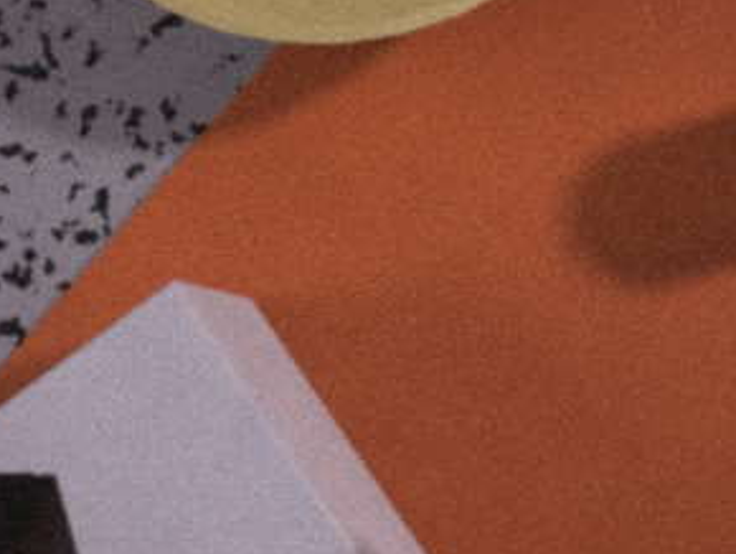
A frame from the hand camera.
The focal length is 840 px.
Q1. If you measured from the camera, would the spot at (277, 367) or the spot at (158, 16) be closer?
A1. the spot at (277, 367)

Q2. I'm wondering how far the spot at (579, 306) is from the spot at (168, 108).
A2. about 10.9 centimeters

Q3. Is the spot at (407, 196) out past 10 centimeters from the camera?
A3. yes

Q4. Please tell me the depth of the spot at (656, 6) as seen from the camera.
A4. about 19.1 centimeters

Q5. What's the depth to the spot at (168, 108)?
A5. about 20.6 centimeters

